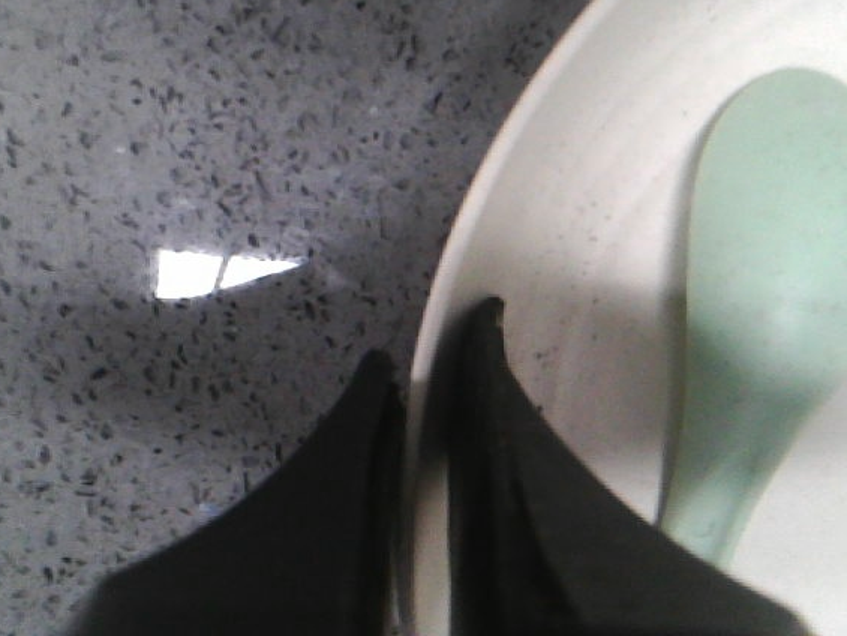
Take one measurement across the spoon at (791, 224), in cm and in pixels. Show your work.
Actual size ≈ 8.1 cm
Edges: (762, 489), (809, 70)
Apparent size = √((809 - 762)² + (489 - 70)²) = 422 px
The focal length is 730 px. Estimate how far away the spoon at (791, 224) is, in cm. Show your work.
Depth = focal length × actual size / apparent size = 730 × 8.1 / 422 = 14.0 cm
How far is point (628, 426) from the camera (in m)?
0.145
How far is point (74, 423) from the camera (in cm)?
13.9
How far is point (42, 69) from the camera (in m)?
0.131
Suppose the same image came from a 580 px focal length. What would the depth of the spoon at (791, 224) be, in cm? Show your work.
Depth = focal length × actual size / apparent size = 580 × 8.1 / 422 = 11.1 cm
